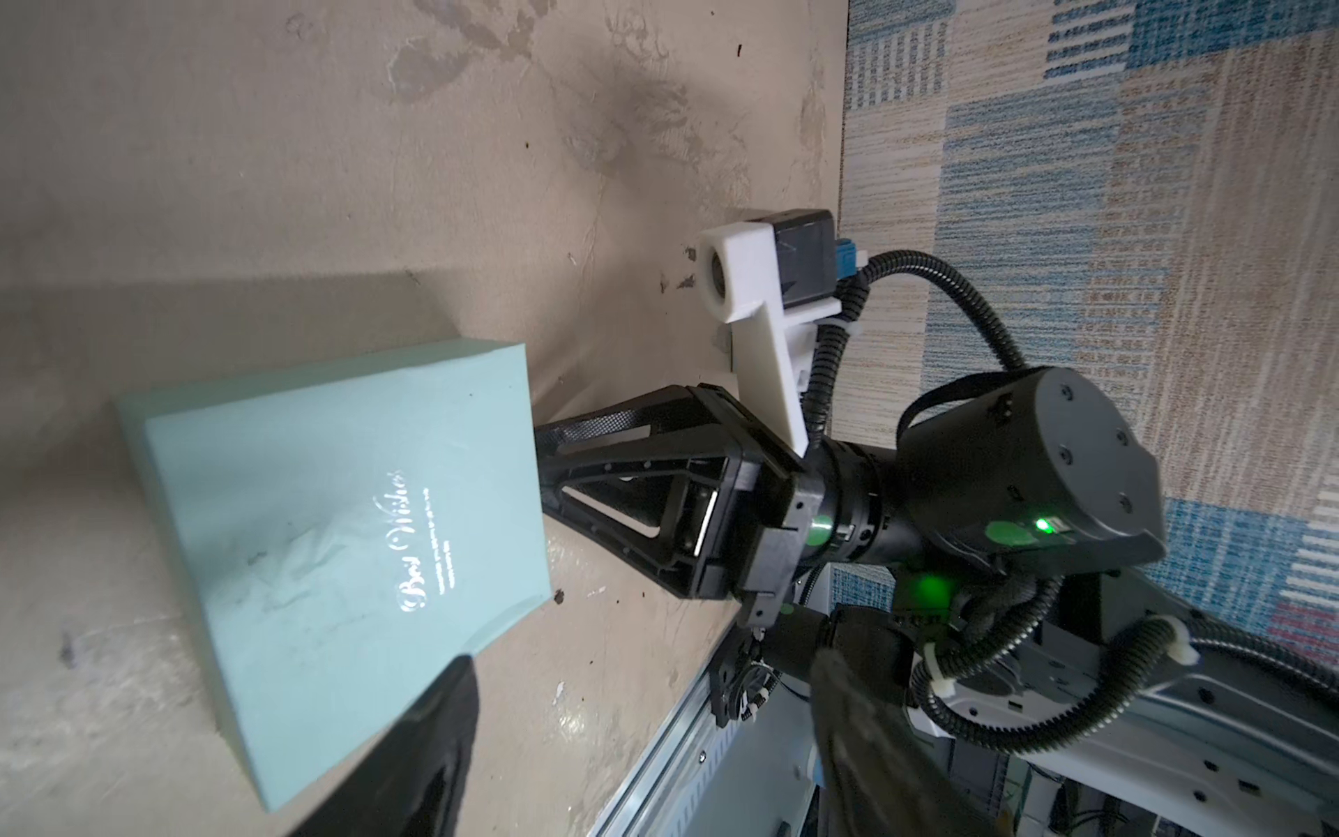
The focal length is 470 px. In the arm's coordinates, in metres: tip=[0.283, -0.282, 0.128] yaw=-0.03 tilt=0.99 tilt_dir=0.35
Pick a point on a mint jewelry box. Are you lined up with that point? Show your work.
Mint jewelry box: pixel (342, 506)
Where the gripper would land if it went straight down: (453, 572)
Gap right in the picture: about -0.026 m
Gap up in the picture: about 0.026 m
Picture right, in the arm's axes = (cos(yaw), sin(yaw)) = (cos(-0.03), sin(-0.03)) = (1.000, -0.030)
Picture up, in the arm's axes = (-sin(yaw), cos(yaw)) = (0.030, 1.000)
Move = gap right * picture right + gap up * picture up = -0.026 * (1.000, -0.030) + 0.026 * (0.030, 1.000) = (-0.025, 0.027) m
Goal = tip + move = (0.283, -0.282) + (-0.025, 0.027) = (0.258, -0.255) m
Distance to move = sqrt((-0.025)^2 + 0.027^2) = 0.037 m
Lined up (within 0.02 m)? 0.037 >= 0.02, so no
